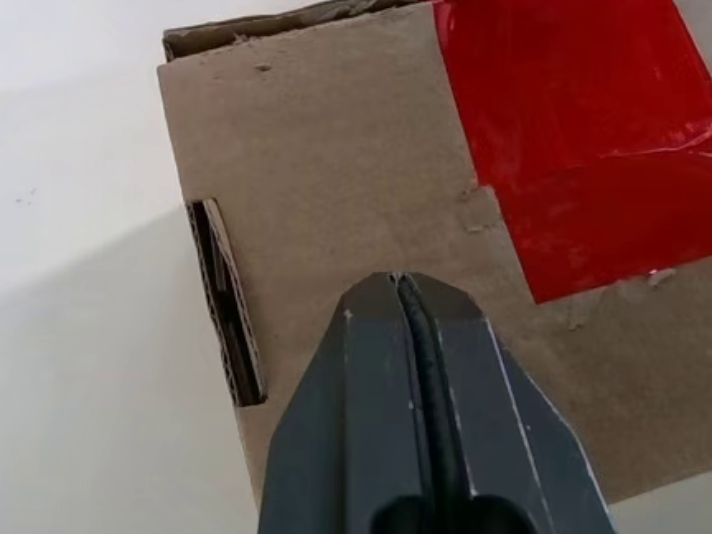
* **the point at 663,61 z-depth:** 11.4 centimetres
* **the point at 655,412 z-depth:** 9.9 centimetres
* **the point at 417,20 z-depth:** 11.4 centimetres
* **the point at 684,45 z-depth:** 11.5 centimetres
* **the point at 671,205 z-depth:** 10.7 centimetres
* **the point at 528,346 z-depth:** 10.3 centimetres
